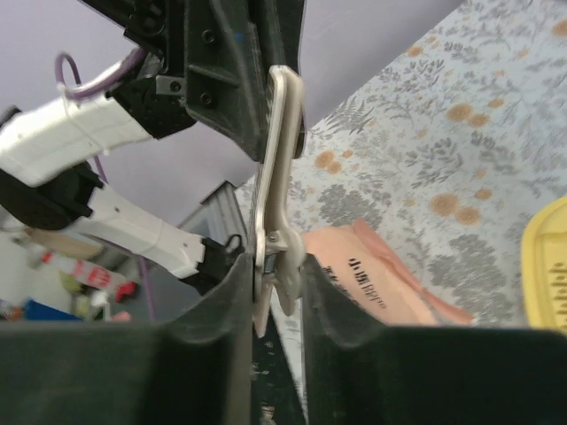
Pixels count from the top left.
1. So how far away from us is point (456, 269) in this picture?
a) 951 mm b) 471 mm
b
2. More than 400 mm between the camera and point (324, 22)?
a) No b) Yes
b
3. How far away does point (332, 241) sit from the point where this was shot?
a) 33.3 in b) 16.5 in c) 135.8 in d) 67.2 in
b
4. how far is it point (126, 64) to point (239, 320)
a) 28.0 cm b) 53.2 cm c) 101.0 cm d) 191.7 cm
a
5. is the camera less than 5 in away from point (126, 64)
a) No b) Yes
a
